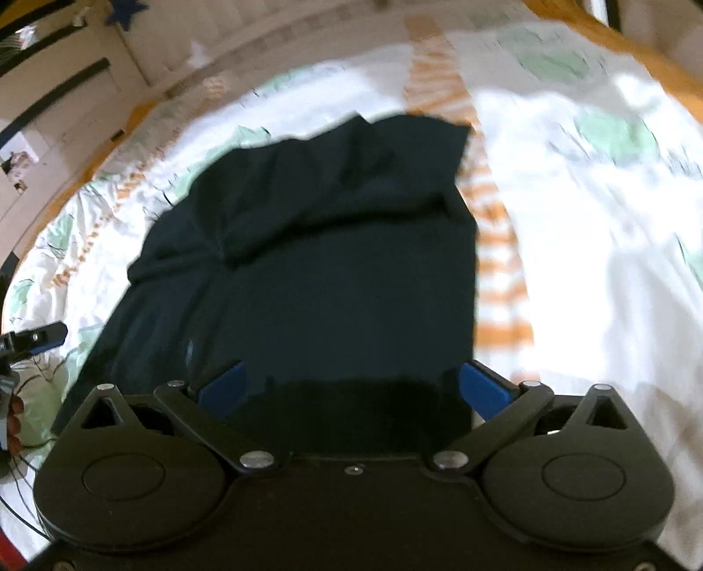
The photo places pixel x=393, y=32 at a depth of 0.726 metres.
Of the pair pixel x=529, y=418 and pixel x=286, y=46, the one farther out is pixel x=286, y=46.
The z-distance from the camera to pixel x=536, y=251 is 0.185 metres.
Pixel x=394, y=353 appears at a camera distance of 0.180 metres.
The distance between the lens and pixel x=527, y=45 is 0.429 metres.
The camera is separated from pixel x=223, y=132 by 0.649 metres.
